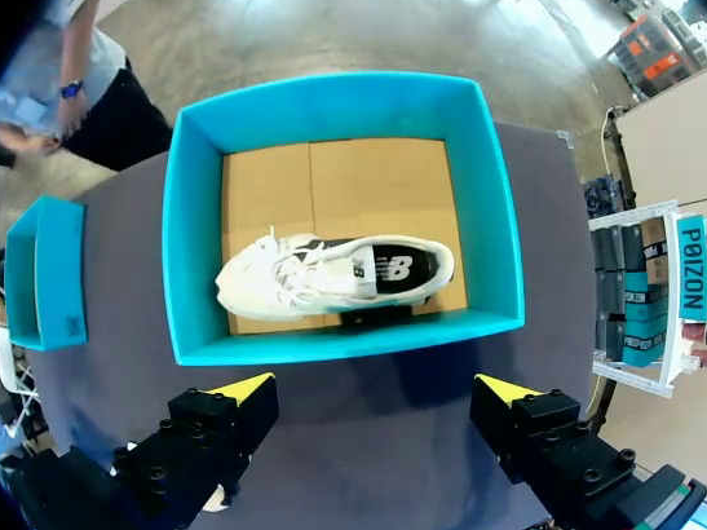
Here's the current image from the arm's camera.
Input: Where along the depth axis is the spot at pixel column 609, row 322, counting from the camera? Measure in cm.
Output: 89.6 cm
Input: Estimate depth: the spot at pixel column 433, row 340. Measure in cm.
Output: 23.9 cm
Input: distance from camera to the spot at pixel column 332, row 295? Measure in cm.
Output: 27.9 cm
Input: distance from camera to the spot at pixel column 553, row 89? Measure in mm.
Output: 1326 mm
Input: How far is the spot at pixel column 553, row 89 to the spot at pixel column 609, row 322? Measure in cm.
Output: 172.3 cm
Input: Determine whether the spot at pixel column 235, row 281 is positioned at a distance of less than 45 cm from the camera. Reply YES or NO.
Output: YES
